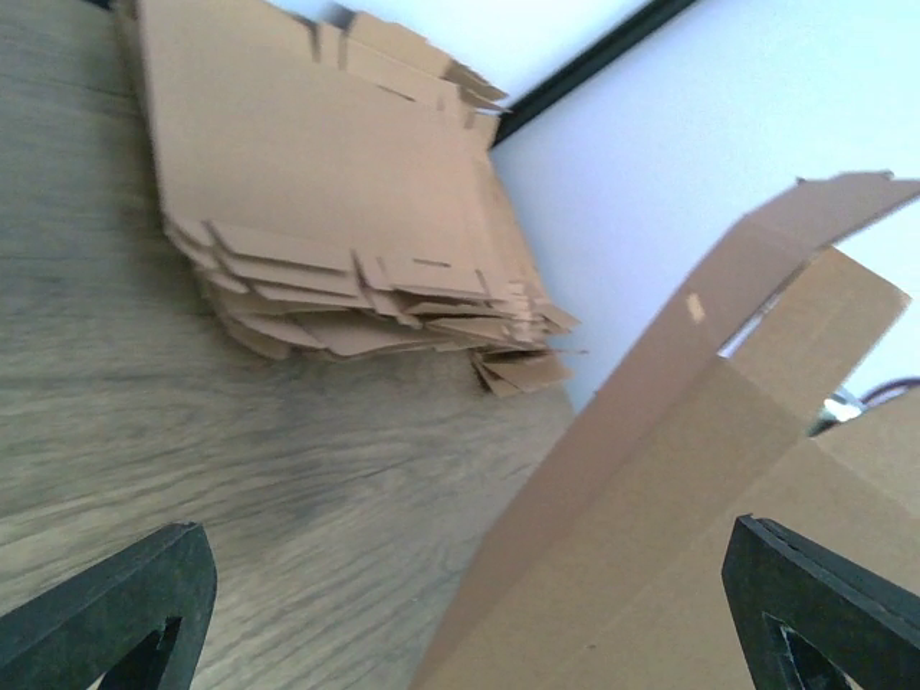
**how far forward along the tool axis is the box at (653, 444) relative to the finger tips
No need to be exact. Don't use digits.**
Seventy-one millimetres.

**Does the ray from the fingers go within 30 millimetres of the box at (653, 444)? (Y/N)**
N.

